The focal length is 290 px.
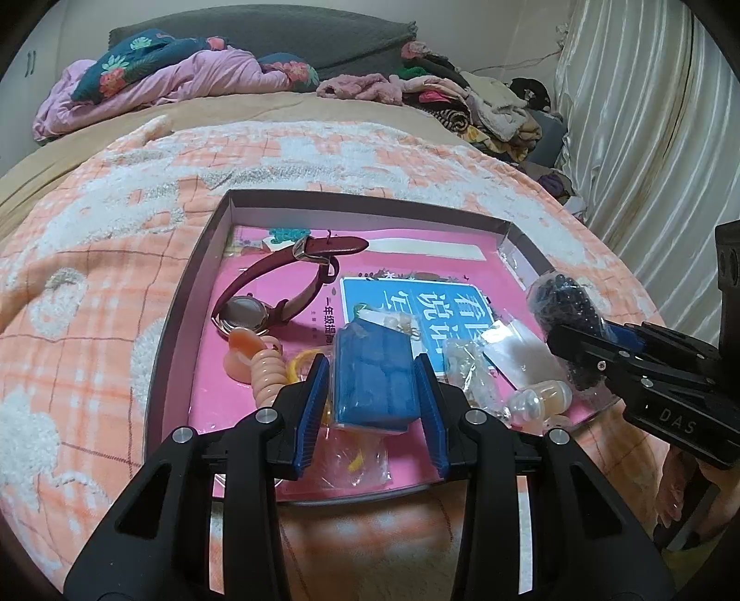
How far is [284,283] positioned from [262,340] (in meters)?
0.070

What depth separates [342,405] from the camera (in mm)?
93

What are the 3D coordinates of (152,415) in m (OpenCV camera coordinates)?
(-0.088, 0.049, 0.082)

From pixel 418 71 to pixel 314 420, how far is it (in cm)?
183.3

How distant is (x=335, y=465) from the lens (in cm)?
10.9

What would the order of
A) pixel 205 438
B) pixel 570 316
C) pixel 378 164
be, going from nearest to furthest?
pixel 205 438 < pixel 570 316 < pixel 378 164

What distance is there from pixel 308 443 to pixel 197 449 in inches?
1.33

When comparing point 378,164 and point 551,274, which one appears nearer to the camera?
point 551,274

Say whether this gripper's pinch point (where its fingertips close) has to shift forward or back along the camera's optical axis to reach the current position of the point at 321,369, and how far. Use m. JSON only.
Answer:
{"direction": "back", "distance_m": 0.024}

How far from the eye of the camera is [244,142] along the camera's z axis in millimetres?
413

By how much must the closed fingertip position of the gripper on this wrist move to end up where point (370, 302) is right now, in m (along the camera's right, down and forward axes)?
(0.001, -0.030, 0.067)

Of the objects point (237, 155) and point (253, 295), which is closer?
point (253, 295)

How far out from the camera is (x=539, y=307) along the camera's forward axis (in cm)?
14.5

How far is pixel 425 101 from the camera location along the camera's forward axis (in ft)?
4.269

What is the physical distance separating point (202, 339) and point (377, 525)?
14.1 centimetres

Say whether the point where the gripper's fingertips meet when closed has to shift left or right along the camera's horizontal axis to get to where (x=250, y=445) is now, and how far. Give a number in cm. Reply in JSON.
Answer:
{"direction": "left", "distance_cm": 3.1}

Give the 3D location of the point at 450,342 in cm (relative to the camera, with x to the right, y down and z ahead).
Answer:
(4.9, 2.9, 16.7)

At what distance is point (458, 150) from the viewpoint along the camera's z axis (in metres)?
0.663

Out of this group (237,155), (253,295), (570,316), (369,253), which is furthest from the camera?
(237,155)

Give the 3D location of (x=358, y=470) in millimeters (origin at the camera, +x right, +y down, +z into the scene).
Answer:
(-5, 79, 111)

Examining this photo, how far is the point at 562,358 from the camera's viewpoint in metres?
0.138

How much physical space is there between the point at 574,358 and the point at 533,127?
1.874 metres

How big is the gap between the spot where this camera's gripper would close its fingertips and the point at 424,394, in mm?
41

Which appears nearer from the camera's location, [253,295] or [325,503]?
[325,503]

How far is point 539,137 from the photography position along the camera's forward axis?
4.501 ft

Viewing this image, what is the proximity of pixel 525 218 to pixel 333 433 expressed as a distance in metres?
0.461

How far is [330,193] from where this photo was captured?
0.792ft
